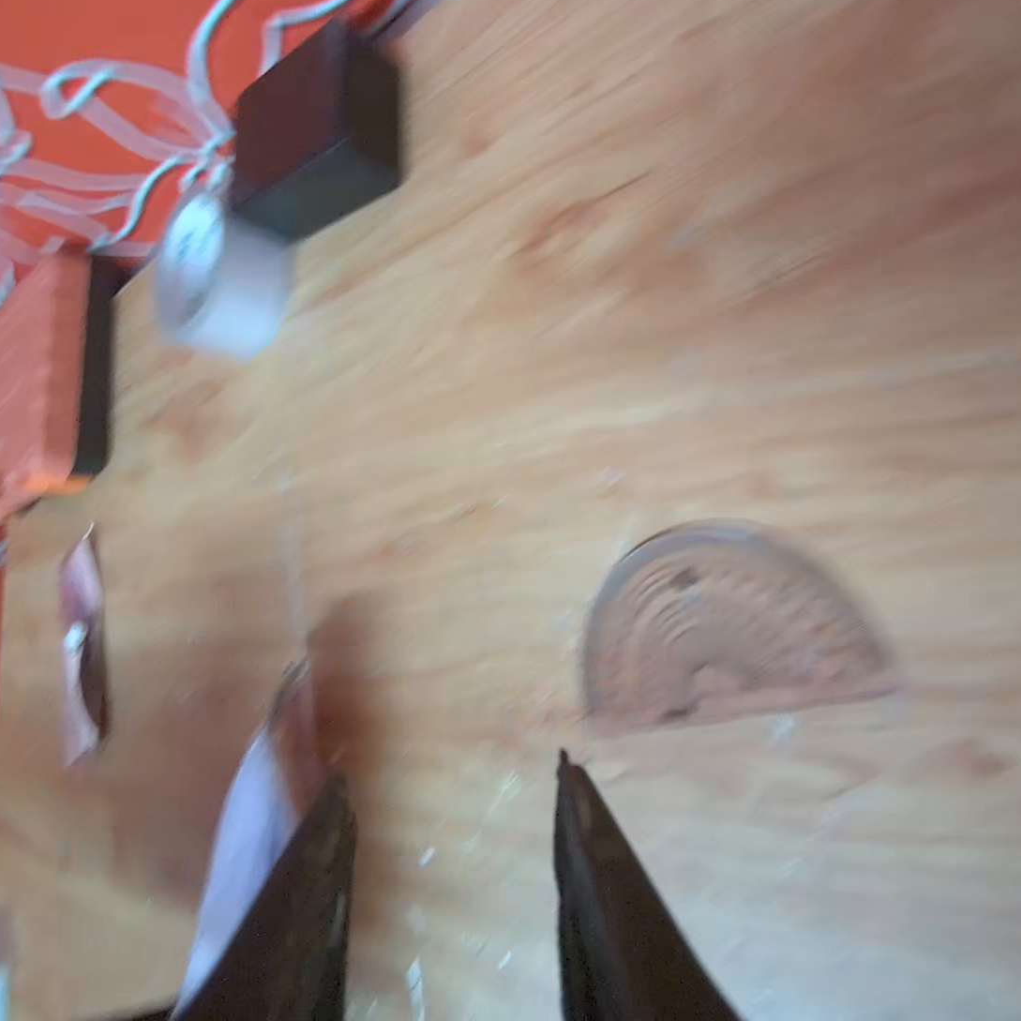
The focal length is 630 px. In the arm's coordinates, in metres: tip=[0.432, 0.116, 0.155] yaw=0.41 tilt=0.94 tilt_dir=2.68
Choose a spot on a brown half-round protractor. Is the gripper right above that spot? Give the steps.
Brown half-round protractor: pixel (735, 636)
Going straight down, the gripper lands at: (754, 690)
Offset right in the image: about -0.004 m
Offset up in the image: about 0.015 m
Image right, in the arm's axes = (cos(yaw), sin(yaw)) = (cos(0.41), sin(0.41)) = (0.917, 0.399)
Image up, in the arm's axes = (-sin(yaw), cos(yaw)) = (-0.399, 0.917)
Move = offset right * image right + offset up * image up = -0.004 * (0.917, 0.399) + 0.015 * (-0.399, 0.917) = (-0.010, 0.012) m
New position = tip + move = (0.432, 0.116) + (-0.010, 0.012) = (0.422, 0.128) m
Distance to move = sqrt((-0.010)^2 + 0.012^2) = 0.016 m
Lined up (within 0.02 m)? 0.016 < 0.02, so yes
